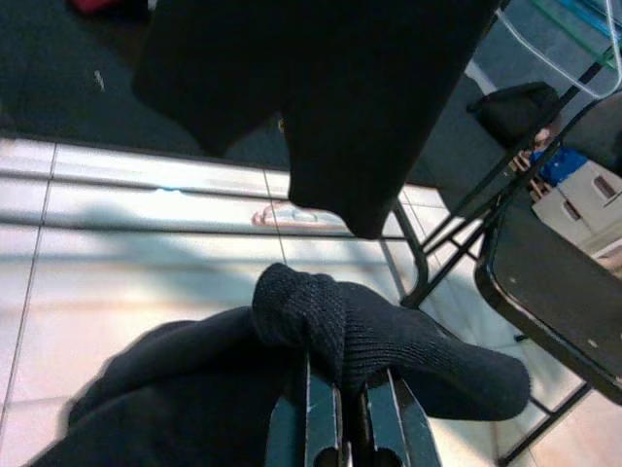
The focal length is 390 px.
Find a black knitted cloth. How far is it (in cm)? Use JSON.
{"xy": [362, 335], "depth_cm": 8.4}
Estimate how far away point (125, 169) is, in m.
1.027
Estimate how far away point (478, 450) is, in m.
0.931
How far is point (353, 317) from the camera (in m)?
0.087
